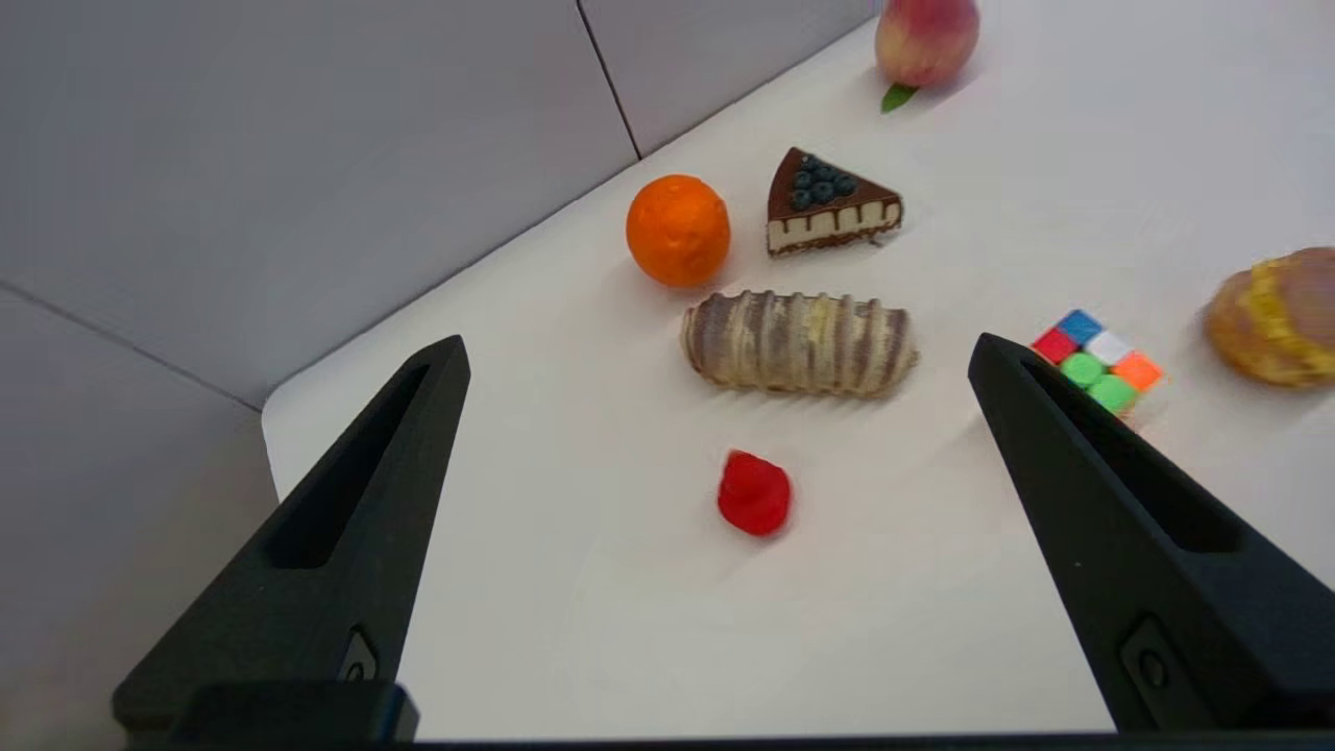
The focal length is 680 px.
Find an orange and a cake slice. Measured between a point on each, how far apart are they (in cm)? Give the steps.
Orange: at (679, 233), depth ≈ 45.8 cm
Cake slice: at (831, 207), depth ≈ 46.2 cm
Gap in the image plane ≈ 10.6 cm
Depth gap = 46.2 - 45.8 = 0.4 cm
Total distance = sqrt(gap in the image plane^2 + depth gap^2) = sqrt(10.6^2 + 0.4^2) = 10.6 cm
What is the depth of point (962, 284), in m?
0.460
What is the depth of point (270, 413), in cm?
56.6
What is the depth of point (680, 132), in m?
0.589
